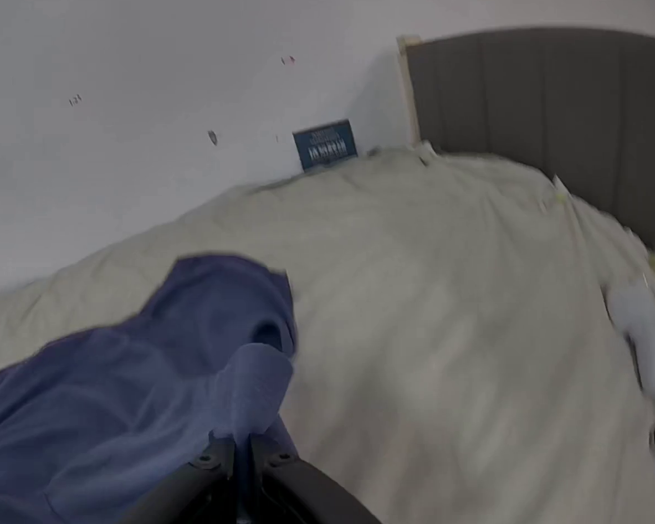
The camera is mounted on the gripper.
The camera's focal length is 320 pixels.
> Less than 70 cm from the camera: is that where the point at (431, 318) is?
yep
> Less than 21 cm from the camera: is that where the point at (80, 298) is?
nope
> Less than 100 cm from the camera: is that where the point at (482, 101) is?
yep
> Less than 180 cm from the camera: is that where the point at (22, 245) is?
yep
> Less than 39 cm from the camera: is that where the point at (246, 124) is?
nope
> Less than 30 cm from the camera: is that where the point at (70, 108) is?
nope
